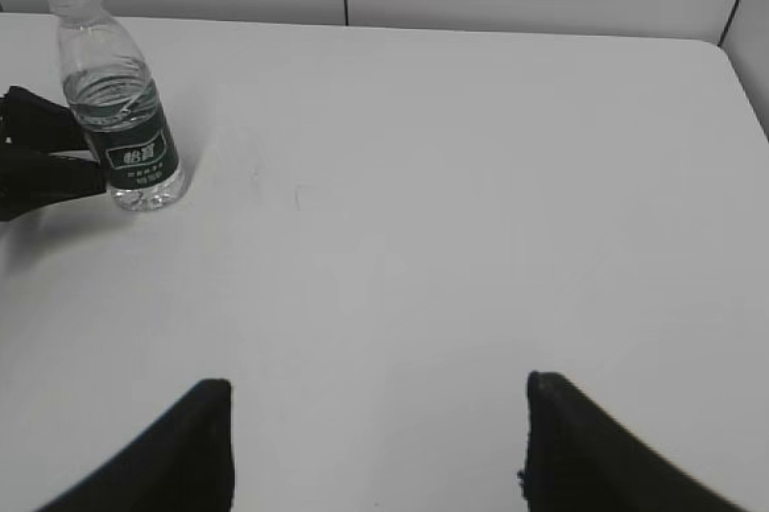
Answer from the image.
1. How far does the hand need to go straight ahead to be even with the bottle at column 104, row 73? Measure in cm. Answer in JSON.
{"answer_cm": 34.2}
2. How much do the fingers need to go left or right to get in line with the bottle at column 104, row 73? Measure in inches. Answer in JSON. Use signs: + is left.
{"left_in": 6.7}
